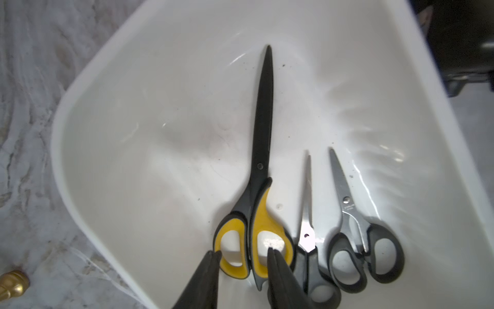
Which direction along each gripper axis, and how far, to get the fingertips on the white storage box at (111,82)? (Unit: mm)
61 to the left, 81 up, 23 forward

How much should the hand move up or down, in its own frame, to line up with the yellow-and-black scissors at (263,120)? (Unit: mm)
55 up

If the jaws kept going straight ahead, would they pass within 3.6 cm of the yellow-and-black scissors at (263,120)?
No

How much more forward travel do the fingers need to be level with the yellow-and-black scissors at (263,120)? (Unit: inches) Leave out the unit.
2.4

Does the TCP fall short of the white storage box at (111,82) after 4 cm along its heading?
No

